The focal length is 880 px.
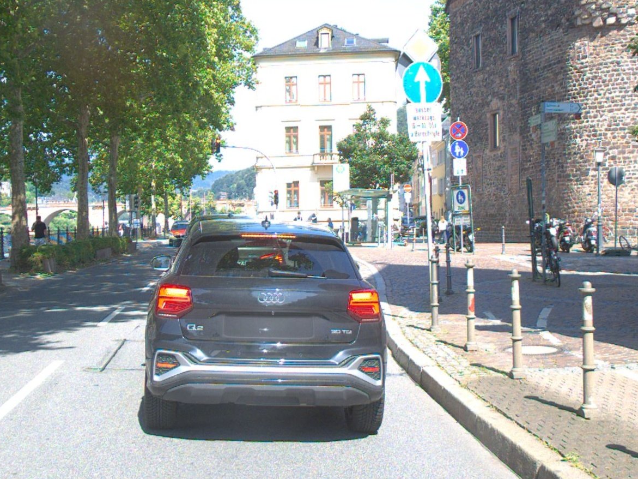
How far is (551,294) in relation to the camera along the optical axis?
1521 centimetres

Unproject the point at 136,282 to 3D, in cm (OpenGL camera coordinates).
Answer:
(-451, -103, -2153)

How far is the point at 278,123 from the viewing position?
230 ft

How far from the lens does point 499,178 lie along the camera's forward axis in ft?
165

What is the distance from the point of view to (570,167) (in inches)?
1680

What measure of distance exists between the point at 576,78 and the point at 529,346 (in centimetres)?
3526

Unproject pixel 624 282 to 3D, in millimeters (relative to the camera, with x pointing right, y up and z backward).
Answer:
(6080, -820, -18135)

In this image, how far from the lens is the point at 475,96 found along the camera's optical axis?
5333 cm

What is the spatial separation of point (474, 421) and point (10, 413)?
3629 mm

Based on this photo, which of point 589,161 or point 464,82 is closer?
point 589,161

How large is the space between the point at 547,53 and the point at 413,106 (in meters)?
34.3

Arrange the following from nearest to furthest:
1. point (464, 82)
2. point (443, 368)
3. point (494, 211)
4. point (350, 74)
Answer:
1. point (443, 368)
2. point (494, 211)
3. point (464, 82)
4. point (350, 74)

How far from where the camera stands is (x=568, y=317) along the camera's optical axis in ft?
38.3

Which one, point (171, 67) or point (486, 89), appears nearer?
point (171, 67)

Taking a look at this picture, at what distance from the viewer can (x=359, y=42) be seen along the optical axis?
70980 millimetres

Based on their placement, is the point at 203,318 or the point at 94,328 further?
the point at 94,328

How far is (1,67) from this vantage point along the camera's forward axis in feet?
82.5

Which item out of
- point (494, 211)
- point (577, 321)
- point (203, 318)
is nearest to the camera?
point (203, 318)

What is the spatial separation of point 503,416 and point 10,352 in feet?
20.5

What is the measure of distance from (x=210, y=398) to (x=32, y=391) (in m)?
2.59

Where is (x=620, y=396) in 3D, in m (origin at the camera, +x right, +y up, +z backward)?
(2.26, -1.13, -6.84)

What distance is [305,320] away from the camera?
6.19 metres

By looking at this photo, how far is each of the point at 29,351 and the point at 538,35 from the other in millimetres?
39591
